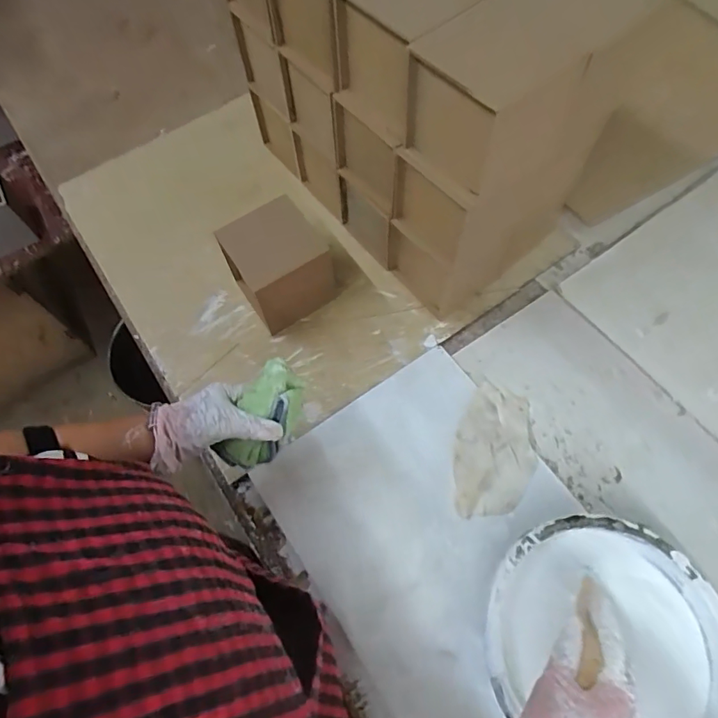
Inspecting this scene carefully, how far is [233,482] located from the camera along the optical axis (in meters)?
0.612

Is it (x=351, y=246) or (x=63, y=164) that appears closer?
(x=351, y=246)

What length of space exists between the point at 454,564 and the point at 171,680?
1.281 feet

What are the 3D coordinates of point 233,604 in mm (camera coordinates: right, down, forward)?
(-72, 141, 287)

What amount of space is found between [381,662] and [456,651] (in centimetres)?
7.9

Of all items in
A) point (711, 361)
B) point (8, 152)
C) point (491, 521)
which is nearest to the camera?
point (491, 521)

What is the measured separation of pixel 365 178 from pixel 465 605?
1.662ft

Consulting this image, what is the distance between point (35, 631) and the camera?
0.201m

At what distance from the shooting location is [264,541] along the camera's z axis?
0.583m

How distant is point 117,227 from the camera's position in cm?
85.6

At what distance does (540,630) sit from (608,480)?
209 millimetres

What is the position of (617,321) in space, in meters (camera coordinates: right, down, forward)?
(0.348, -0.050, 0.671)

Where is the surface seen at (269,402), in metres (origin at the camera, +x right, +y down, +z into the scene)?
(-0.087, 0.042, 0.488)

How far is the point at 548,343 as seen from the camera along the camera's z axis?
672 mm

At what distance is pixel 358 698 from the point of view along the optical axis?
51.0 cm

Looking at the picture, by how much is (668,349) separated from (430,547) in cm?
40.6

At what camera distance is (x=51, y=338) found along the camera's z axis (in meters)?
1.327

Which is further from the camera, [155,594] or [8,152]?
[8,152]

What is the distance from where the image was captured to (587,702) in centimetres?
34.3

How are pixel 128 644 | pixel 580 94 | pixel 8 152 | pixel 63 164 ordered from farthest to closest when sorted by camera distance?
pixel 8 152
pixel 63 164
pixel 580 94
pixel 128 644

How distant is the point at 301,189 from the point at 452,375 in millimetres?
404

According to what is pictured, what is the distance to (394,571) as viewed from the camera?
0.555 metres

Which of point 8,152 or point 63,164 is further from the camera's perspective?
point 8,152
